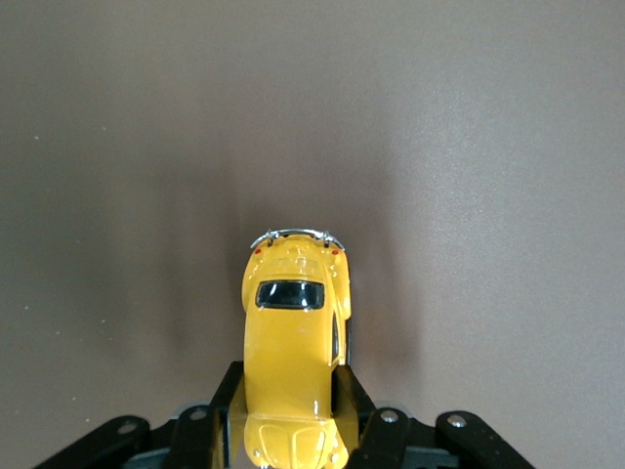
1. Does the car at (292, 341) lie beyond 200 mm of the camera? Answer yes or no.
no
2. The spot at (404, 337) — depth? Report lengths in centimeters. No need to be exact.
I'd say 17 cm.
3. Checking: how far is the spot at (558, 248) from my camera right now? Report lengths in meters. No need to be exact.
Close to 0.16 m.
